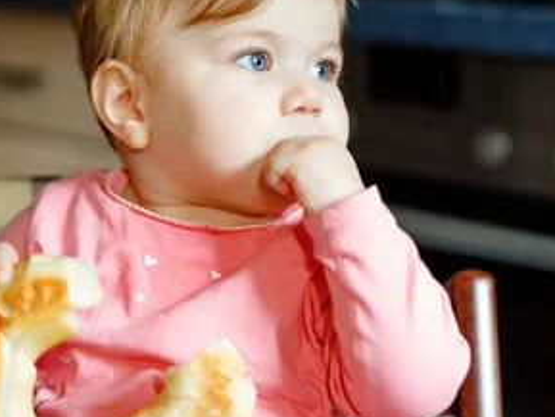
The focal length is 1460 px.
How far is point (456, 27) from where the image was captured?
5.27 ft

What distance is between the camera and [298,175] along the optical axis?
789 mm

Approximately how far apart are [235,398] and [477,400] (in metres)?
0.20

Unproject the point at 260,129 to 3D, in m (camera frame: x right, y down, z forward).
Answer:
(-0.01, -0.04, 0.83)

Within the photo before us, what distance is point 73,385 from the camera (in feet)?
2.75

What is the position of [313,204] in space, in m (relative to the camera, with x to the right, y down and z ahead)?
(0.02, 0.00, 0.78)

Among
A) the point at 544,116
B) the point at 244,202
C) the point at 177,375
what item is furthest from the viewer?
the point at 544,116

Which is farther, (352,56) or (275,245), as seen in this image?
(352,56)

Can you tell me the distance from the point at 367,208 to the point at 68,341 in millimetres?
194

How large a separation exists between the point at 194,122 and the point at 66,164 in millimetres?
1309

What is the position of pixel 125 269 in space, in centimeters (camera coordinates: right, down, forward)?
(-9, 4, 86)

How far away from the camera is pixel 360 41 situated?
5.67ft

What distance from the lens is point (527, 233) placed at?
5.09 ft

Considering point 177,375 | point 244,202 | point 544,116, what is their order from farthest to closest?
1. point 544,116
2. point 244,202
3. point 177,375

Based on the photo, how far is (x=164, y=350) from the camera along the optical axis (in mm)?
809

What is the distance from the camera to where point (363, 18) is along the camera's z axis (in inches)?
67.0

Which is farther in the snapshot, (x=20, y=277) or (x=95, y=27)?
(x=95, y=27)

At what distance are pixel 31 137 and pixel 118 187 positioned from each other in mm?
1294

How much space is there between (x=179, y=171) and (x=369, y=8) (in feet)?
2.85

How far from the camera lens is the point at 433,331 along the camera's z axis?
758mm

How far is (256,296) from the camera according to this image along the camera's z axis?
0.83m

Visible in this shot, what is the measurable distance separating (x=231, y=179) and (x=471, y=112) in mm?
823

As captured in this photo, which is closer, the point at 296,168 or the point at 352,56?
the point at 296,168
